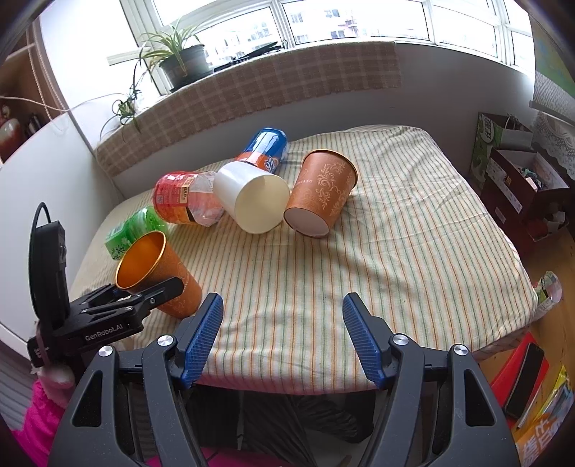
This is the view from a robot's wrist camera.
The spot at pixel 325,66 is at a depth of 37.4 cm.
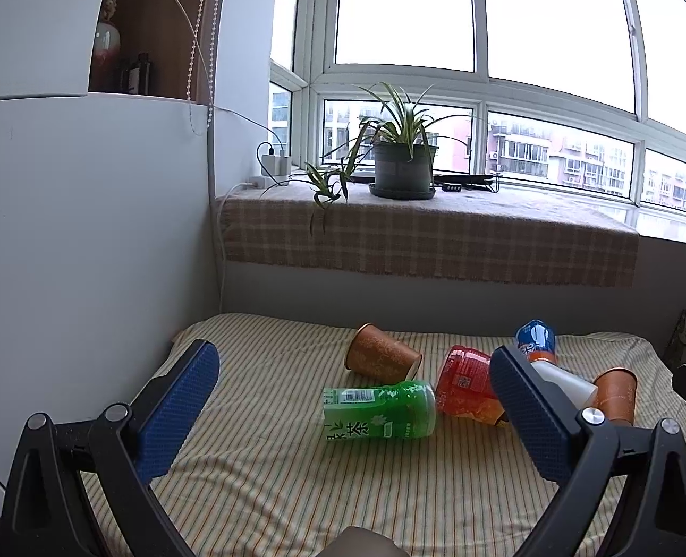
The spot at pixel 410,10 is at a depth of 98.3 cm.
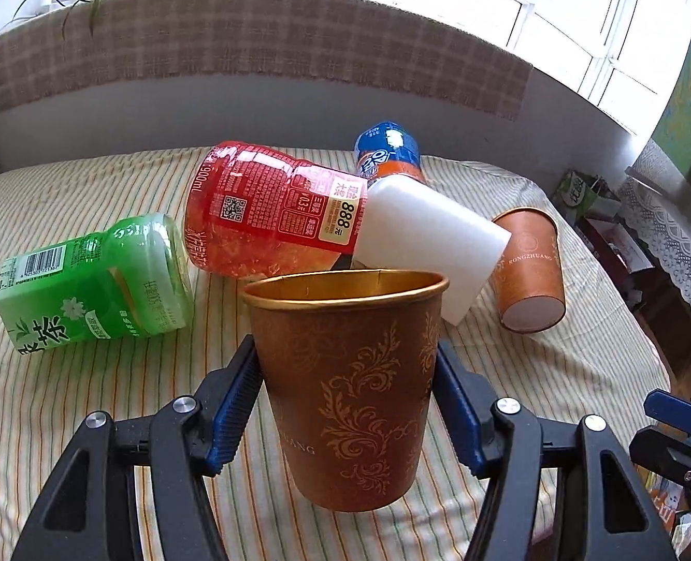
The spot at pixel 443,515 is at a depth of 12.9 cm.
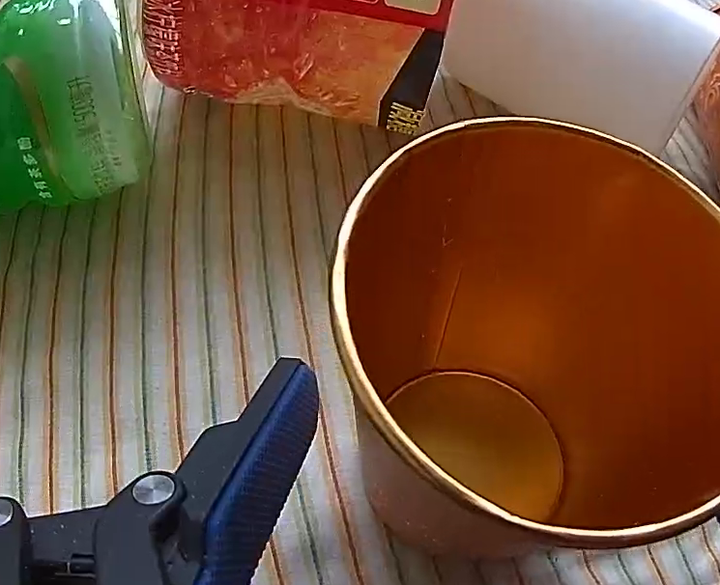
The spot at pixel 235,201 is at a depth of 18.3 cm.
